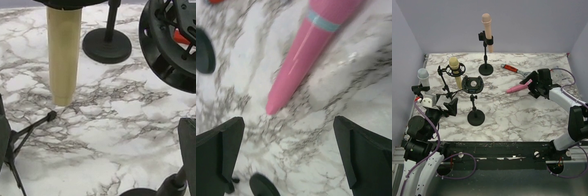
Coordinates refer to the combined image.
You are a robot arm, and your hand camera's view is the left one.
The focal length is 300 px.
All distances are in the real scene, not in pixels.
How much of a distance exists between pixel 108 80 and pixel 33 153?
0.692 feet

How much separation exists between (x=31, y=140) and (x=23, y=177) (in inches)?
2.56

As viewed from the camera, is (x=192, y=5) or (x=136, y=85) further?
(x=136, y=85)

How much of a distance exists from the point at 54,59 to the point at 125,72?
0.32 metres

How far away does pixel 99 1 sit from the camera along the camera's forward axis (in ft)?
0.78

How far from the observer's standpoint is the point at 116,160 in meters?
0.47

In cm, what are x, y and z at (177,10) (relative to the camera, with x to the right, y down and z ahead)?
(5.2, -5.8, 19.0)

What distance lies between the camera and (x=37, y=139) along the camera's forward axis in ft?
1.59

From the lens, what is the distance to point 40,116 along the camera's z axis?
51.6cm

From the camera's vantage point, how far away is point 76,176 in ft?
1.47

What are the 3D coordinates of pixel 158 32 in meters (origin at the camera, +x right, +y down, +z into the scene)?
(0.042, -0.045, 0.199)

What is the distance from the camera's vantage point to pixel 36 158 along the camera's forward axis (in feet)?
1.52

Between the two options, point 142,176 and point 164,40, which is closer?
point 164,40

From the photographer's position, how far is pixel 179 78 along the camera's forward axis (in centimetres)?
20.9

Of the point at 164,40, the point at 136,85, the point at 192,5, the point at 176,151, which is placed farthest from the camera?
the point at 136,85

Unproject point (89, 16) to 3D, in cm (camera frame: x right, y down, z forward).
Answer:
(-2.1, -20.5, 73.2)

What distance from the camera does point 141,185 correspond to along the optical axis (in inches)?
17.71

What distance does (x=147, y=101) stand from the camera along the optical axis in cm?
56.4

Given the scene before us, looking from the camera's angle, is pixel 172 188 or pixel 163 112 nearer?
pixel 172 188

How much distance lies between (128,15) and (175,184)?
0.55 metres

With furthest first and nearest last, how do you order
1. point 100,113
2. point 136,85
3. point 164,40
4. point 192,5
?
point 136,85 → point 100,113 → point 192,5 → point 164,40

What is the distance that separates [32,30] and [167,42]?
1.721ft

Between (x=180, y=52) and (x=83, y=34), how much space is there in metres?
0.50
